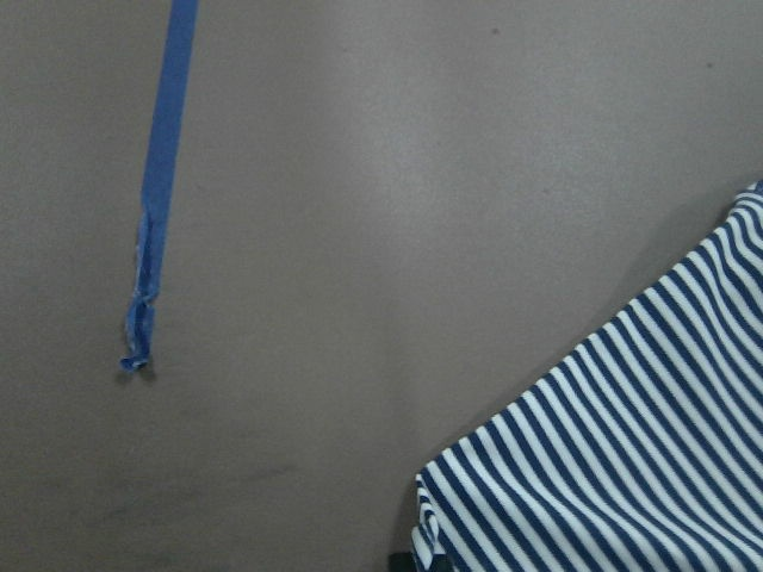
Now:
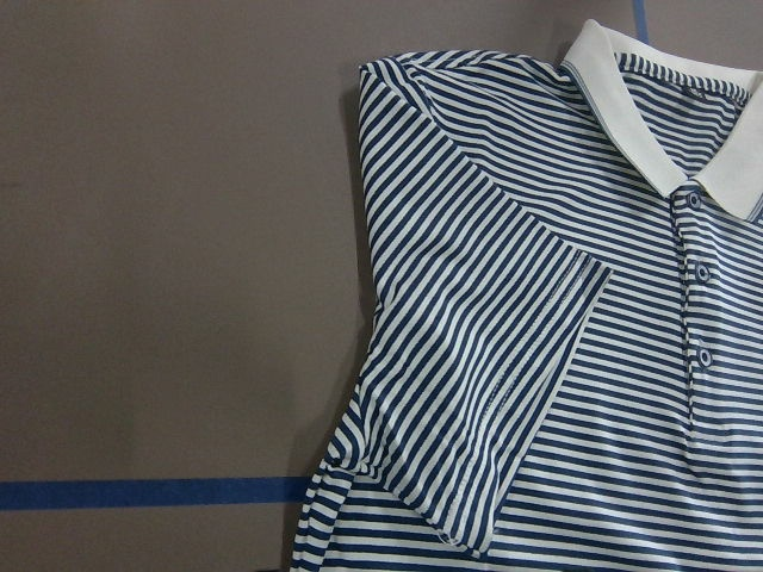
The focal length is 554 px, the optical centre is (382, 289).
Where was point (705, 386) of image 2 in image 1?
out of view
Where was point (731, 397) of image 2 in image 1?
out of view
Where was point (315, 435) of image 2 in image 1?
out of view
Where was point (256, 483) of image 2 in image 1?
out of view
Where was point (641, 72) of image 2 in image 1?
out of view
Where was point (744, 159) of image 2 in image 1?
out of view
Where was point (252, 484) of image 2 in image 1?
out of view
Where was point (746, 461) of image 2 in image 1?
out of view
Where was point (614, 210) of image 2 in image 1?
out of view
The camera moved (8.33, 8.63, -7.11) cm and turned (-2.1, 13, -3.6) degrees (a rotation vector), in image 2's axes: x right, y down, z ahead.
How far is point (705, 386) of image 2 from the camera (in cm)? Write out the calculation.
Match in image 1: out of view, so can't triangulate
Estimated depth ~ 31.0 cm
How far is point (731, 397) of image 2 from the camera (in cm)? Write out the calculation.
Match in image 1: out of view, so can't triangulate
Estimated depth ~ 31.5 cm
